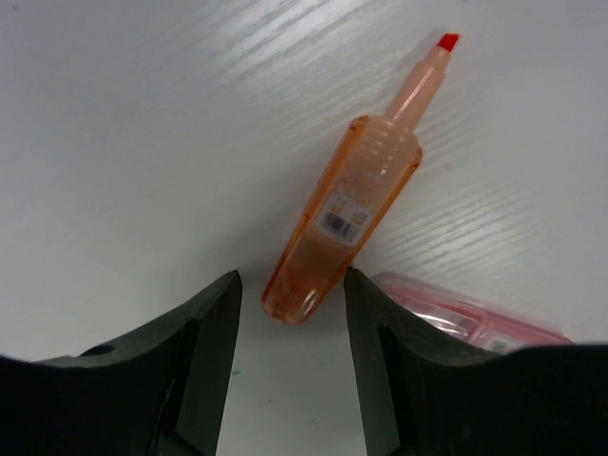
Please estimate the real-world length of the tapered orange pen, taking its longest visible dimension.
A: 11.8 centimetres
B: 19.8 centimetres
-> A
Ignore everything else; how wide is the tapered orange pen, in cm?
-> 2.7 centimetres.
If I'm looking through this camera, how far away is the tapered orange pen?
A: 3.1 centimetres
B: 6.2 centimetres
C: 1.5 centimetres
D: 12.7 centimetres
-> D
